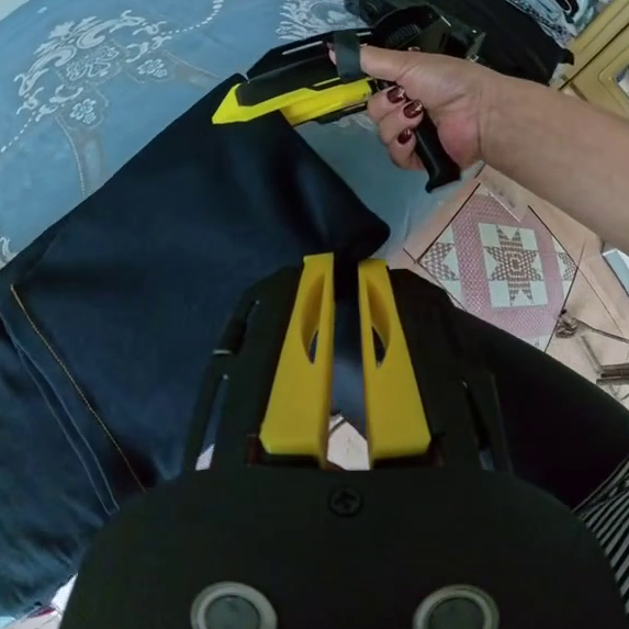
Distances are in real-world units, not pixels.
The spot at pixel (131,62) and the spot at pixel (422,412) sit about 745 mm from each other.
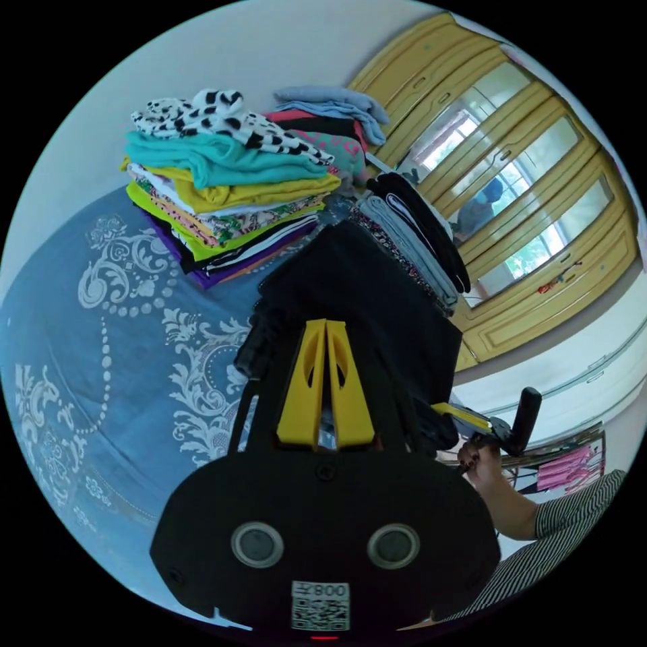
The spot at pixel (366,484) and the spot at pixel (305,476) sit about 18 mm from each other.
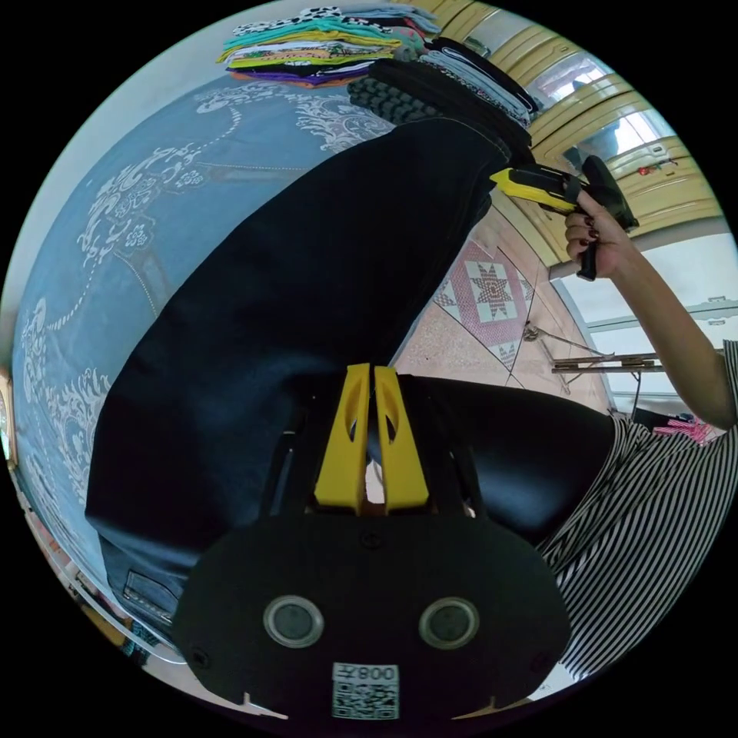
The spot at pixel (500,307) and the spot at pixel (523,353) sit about 413 mm from each other.
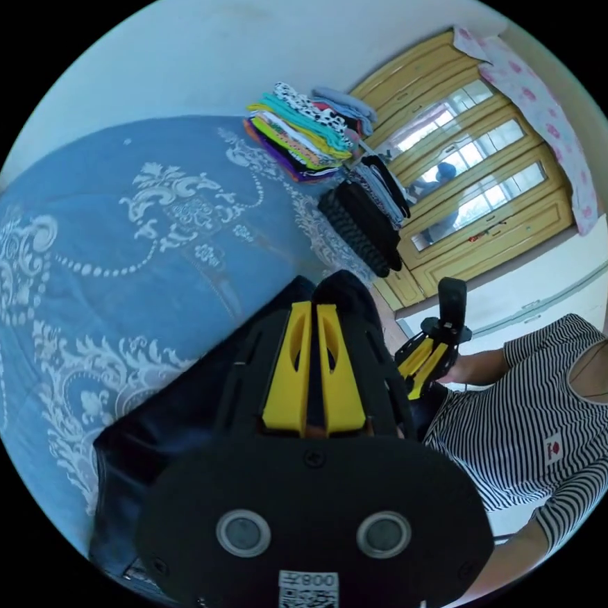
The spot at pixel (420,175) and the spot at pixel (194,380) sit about 2342 mm from each other.
